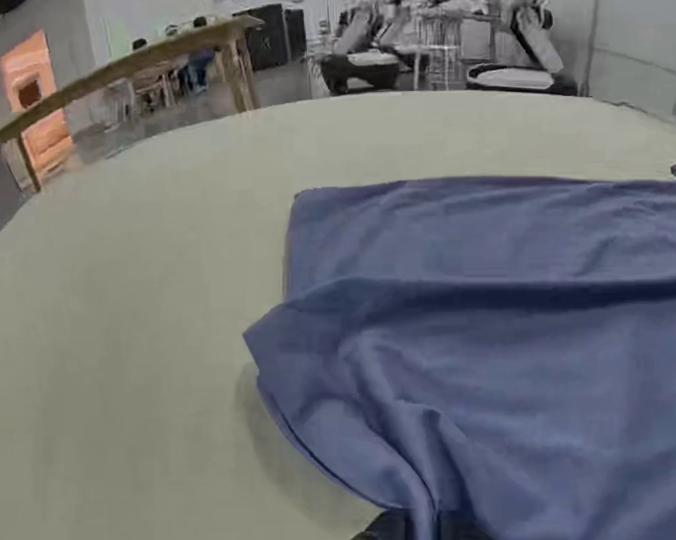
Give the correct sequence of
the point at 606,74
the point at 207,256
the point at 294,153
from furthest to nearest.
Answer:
the point at 606,74 → the point at 294,153 → the point at 207,256

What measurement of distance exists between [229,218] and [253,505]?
26.6cm

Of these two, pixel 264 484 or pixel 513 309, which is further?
pixel 513 309

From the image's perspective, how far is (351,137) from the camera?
0.507 meters

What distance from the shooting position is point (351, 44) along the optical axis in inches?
126.16

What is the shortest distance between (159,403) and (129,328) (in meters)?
0.083

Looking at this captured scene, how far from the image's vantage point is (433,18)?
348.5cm

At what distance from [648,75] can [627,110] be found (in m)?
2.169

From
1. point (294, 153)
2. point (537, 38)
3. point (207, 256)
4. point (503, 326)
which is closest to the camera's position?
point (503, 326)

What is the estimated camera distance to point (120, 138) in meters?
4.757

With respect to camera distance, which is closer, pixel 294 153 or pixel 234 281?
pixel 234 281

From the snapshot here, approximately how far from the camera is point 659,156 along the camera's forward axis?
0.419m

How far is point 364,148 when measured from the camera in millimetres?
459

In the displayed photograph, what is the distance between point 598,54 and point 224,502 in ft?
11.951

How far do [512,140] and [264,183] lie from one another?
31.5 cm

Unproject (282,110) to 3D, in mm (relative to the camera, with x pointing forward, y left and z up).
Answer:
(781, 129, 343)

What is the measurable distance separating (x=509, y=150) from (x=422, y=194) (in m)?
0.196

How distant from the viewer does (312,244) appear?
250 millimetres

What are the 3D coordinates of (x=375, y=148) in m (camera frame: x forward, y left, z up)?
(0.452, -0.041, 0.149)

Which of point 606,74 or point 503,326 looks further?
point 606,74

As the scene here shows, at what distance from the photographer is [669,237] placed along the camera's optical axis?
20.1 centimetres

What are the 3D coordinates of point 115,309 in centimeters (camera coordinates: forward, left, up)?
(26.4, 17.3, -2.1)

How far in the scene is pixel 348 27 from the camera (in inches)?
123.23
